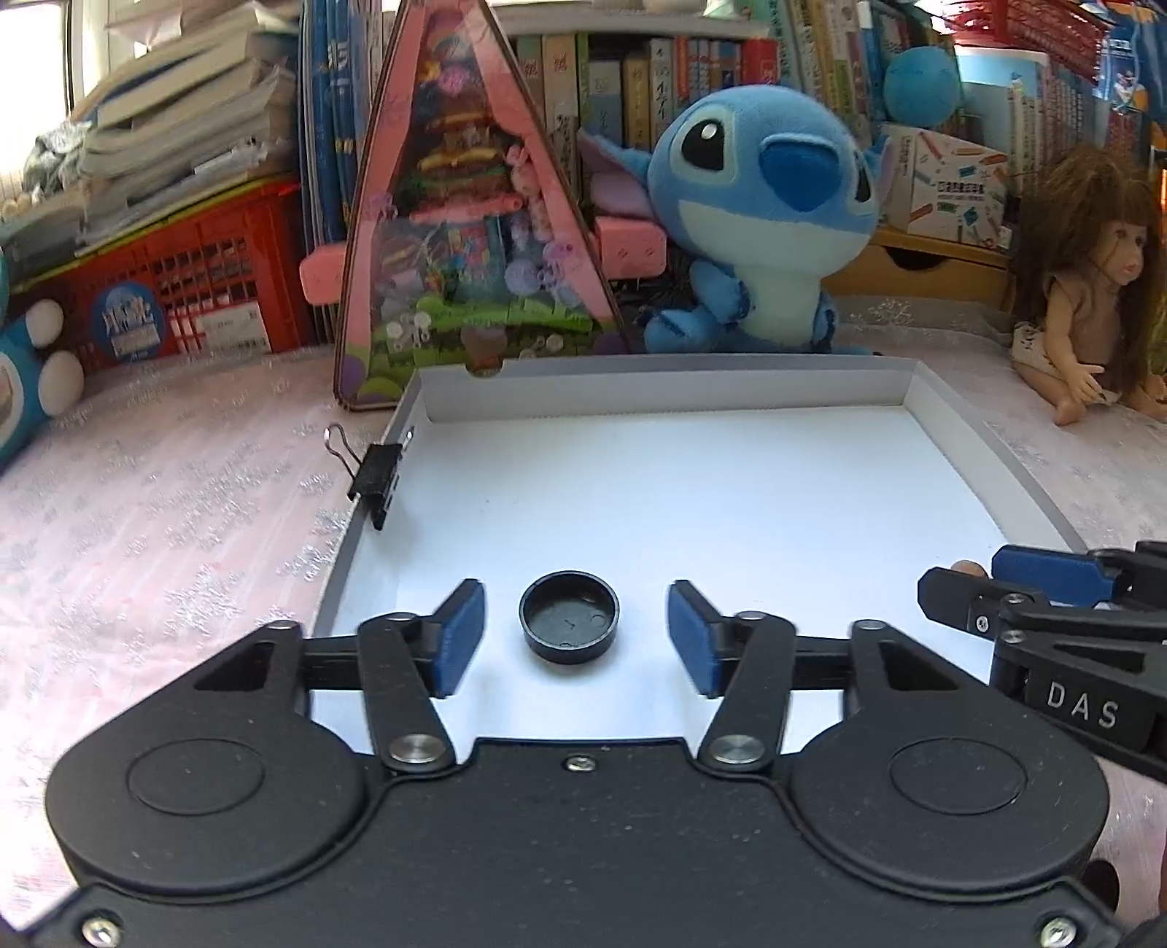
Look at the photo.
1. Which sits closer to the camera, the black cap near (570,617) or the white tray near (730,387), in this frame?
the black cap
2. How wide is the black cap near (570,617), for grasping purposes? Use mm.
approximately 33 mm
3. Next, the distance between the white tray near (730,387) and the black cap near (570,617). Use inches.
approximately 6.6 in
